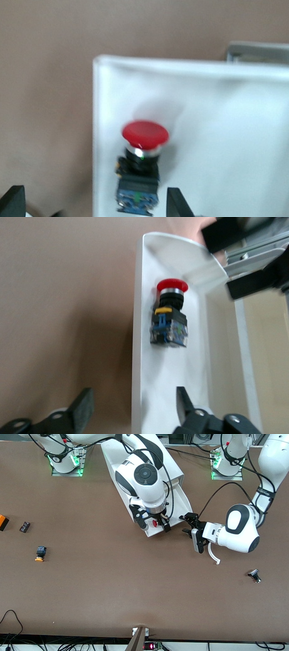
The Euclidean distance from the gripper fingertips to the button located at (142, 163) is 56 millimetres.
